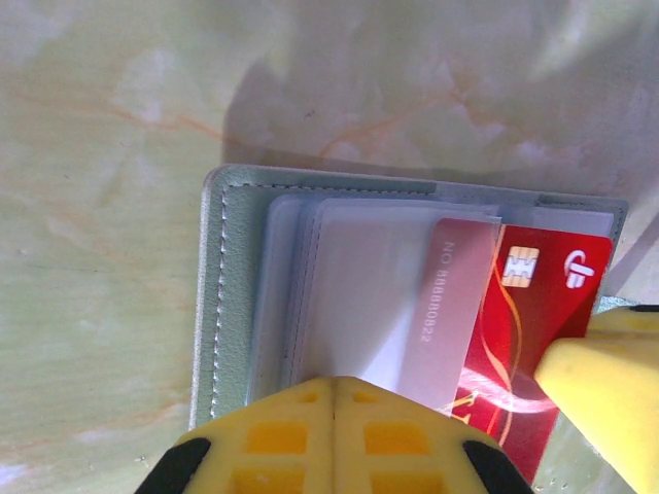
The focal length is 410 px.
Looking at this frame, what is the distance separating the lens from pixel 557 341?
0.113 meters

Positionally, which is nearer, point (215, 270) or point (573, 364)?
point (215, 270)

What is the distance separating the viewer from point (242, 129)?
76 millimetres

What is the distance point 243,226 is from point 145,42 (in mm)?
33

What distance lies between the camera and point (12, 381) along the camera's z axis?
6.9 centimetres

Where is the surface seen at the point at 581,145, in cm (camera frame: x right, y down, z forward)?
(8.4, -3.4, 13.4)

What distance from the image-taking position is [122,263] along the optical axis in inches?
2.84

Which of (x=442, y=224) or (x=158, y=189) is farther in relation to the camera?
(x=442, y=224)

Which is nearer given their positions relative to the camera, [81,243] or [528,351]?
[81,243]

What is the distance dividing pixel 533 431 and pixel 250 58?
0.440 feet

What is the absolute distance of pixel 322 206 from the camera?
3.07 inches

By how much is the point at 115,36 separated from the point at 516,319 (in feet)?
0.361

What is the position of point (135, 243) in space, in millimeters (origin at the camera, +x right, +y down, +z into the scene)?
(-35, -1, 72)

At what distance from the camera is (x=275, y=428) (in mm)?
71

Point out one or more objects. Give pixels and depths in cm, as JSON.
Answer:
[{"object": "red-orange credit card", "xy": [535, 329], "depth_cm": 11.2}]

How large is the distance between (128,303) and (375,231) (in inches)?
1.98

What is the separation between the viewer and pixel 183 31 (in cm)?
6.6

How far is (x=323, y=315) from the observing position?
3.39 inches
